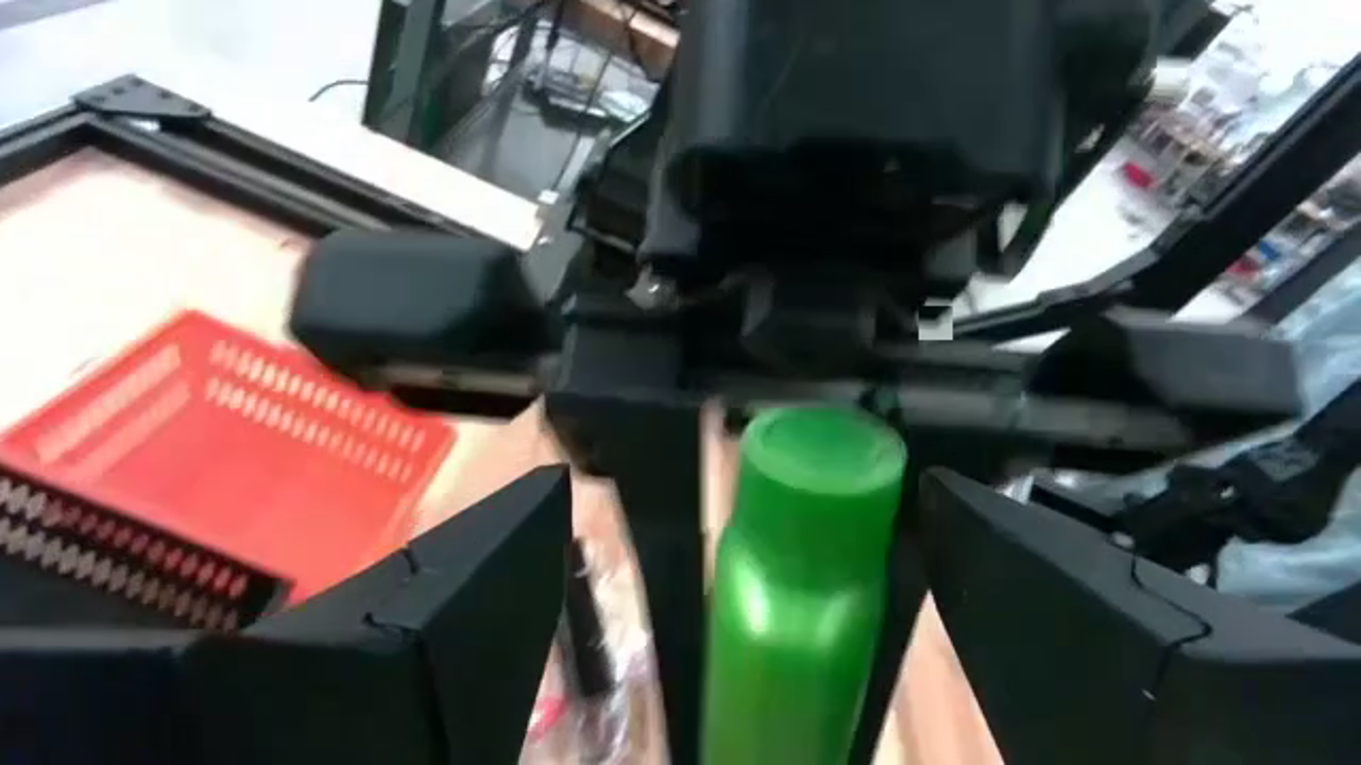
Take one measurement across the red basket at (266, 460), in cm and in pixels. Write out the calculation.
Physical size ≈ 16.0 cm
Opposite edges: (90, 378), (409, 530)
Size in pixels = √((409 - 90)² + (530 - 378)²) = 353 px
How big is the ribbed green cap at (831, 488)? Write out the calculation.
Physical size ≈ 2.3 cm
Opposite edges: (738, 476), (898, 497)
Size in pixels = √((898 - 738)² + (497 - 476)²) = 161 px
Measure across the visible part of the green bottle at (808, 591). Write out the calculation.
Physical size ≈ 2.6 cm
Opposite edges: (716, 577), (884, 603)
Size in pixels = √((884 - 716)² + (603 - 577)²) = 170 px
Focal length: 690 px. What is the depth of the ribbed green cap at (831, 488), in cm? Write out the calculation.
Distance from the camera = focal length · physical size / size in pixels = 690 · 2.3 / 161 = 9.9 cm
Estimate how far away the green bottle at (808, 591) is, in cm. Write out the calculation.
Distance from the camera = focal length · physical size / size in pixels = 690 · 2.6 / 170 = 10.6 cm
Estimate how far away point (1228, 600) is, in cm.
6.6
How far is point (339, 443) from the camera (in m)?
0.391
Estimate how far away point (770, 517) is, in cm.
9.7
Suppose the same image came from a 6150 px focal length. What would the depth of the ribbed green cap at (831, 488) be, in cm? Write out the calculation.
Distance from the camera = focal length · physical size / size in pixels = 6150 · 2.3 / 161 = 87.9 cm
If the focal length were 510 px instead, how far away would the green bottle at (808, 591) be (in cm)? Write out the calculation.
Distance from the camera = focal length · physical size / size in pixels = 510 · 2.6 / 170 = 7.8 cm
